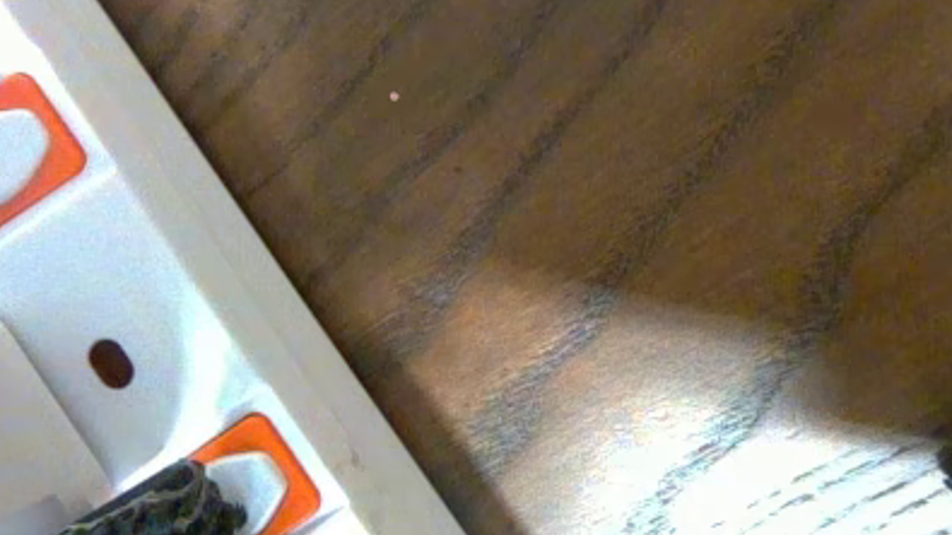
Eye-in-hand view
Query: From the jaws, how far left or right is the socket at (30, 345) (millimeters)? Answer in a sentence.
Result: Lining my fingers up with the socket at (30, 345) takes a sideways move of 70 mm to the left.
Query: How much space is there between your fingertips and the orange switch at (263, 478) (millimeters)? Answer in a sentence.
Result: The orange switch at (263, 478) is located 40 mm from the end effector's fingertips.
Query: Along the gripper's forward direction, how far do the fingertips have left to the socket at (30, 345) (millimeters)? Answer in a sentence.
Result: Along where the gripper points, the separation between its tips and the socket at (30, 345) is 12 mm.
